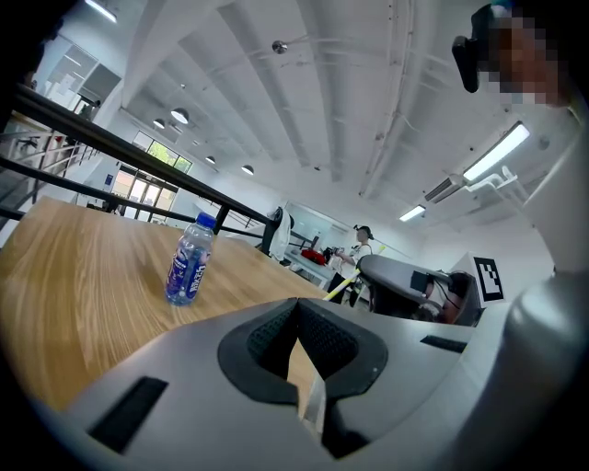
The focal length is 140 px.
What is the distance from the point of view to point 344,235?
200.12 inches

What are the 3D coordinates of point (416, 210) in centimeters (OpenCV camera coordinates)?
(294.2, -55.6, 274.4)

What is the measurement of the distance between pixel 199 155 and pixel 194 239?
308.25 inches

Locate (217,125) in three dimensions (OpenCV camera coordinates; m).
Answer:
(-2.904, -4.007, 4.006)

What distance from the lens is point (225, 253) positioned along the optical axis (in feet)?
2.18

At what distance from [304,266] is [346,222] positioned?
3.76 metres

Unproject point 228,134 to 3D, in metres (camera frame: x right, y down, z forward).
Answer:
(-2.636, -3.874, 4.492)

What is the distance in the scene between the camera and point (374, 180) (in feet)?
11.87

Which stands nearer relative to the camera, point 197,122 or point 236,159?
point 197,122

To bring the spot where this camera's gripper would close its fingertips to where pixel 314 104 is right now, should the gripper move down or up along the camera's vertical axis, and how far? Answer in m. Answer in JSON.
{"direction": "up", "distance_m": 2.998}

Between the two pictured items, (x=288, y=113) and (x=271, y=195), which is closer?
(x=288, y=113)

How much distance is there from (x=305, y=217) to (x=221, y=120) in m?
4.87

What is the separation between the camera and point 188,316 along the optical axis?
22.4 cm

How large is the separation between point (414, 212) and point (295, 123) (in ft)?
13.20

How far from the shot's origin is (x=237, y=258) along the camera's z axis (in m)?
0.70

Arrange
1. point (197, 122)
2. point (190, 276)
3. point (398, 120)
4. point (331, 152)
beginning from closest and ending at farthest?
1. point (190, 276)
2. point (398, 120)
3. point (331, 152)
4. point (197, 122)

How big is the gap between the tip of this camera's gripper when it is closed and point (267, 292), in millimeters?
469

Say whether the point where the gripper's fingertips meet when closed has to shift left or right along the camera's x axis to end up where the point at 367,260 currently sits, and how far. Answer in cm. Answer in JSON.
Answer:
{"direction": "right", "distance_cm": 7.9}

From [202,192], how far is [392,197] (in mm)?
5089

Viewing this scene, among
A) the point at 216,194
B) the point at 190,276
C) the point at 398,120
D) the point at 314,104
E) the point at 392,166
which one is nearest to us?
the point at 190,276

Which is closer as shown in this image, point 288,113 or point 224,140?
point 288,113

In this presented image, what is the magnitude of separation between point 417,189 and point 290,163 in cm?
477.4

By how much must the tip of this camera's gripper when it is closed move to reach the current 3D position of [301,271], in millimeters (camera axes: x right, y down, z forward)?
(165, 1134, 4025)

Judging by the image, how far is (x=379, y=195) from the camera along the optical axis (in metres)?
4.40

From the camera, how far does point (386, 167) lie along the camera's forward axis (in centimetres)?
309.8

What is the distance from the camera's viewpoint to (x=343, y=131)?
110.69 inches

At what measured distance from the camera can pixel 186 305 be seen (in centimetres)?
24.7
